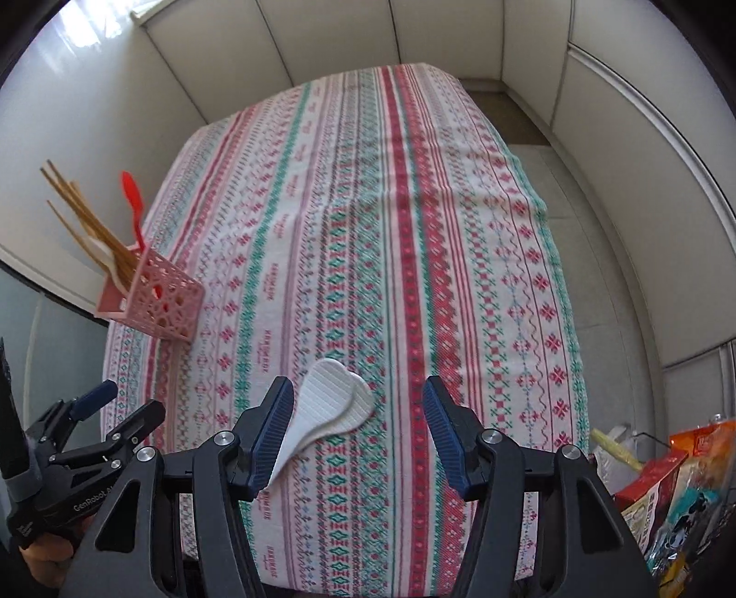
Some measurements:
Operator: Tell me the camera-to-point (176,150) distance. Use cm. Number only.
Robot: 71.6
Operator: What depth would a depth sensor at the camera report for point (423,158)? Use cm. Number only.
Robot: 30.7
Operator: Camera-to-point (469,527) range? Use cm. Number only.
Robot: 16.7
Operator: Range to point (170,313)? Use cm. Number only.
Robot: 24.2
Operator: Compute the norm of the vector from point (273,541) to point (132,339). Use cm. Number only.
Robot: 31.4
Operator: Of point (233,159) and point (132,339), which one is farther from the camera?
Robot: point (233,159)
